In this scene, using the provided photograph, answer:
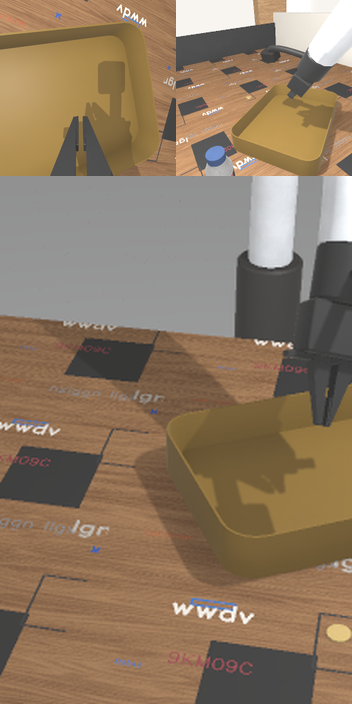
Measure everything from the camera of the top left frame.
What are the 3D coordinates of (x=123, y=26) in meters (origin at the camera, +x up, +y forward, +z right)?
(0.090, 0.166, 0.050)

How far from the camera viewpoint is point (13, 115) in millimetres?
154

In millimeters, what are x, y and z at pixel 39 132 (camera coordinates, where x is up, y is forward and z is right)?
(-67, 167, -74)

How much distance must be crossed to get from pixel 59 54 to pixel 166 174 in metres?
0.343

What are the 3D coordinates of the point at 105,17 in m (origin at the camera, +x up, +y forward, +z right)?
(0.122, 0.196, 0.030)

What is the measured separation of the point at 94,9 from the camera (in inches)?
7.46

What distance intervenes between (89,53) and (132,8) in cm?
12.5

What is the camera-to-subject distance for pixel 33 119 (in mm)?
163

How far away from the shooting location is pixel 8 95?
0.151 m

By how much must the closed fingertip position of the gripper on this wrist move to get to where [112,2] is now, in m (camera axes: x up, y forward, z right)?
(0.180, 0.090, 0.050)

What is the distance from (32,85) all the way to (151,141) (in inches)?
8.45

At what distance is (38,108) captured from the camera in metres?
0.165

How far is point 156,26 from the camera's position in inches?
9.21

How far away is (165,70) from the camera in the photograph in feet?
0.810

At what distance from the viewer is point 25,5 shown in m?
0.155

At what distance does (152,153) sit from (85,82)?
157 mm

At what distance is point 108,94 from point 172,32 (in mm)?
197

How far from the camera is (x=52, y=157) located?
175 millimetres

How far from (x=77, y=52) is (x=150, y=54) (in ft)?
0.496
